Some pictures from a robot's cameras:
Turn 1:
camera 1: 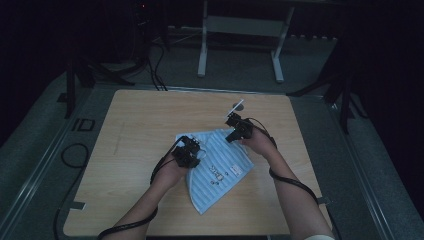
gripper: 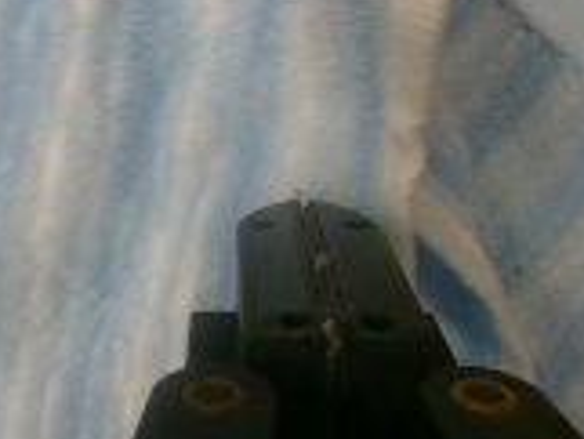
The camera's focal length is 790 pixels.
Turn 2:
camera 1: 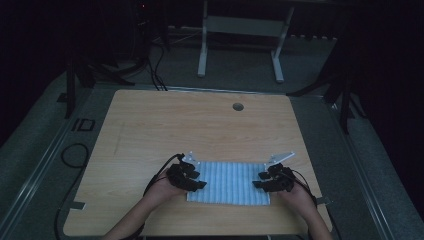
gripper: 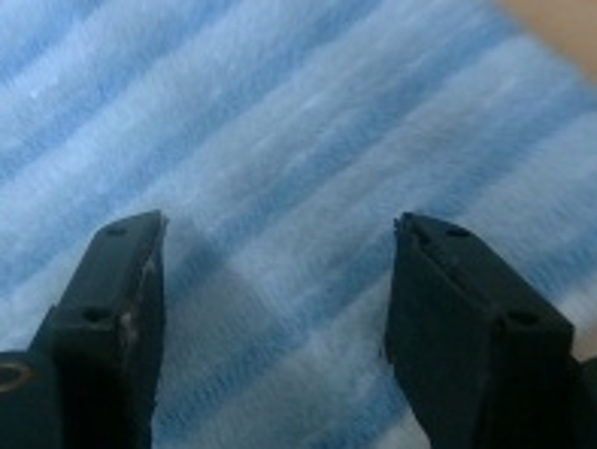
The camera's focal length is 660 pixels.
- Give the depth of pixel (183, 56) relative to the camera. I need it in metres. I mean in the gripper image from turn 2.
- ~0.126 meters
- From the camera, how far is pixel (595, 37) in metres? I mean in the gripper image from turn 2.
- ~0.143 meters
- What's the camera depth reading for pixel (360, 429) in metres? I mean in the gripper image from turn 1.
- ~0.080 meters
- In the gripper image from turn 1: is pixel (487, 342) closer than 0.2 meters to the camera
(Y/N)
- Y
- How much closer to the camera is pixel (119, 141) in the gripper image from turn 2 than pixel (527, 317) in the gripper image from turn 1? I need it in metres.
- 0.028 meters
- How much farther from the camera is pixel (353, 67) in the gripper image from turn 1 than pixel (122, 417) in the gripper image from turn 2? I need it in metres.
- 0.041 meters
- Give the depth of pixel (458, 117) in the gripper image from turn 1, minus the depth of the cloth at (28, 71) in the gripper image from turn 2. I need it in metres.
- 0.023 meters
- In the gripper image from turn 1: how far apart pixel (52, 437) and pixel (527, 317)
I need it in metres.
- ~0.087 meters
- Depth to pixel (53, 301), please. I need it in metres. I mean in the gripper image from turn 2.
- ~0.106 meters
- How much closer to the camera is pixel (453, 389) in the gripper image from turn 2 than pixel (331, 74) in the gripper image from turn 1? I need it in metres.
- 0.031 meters
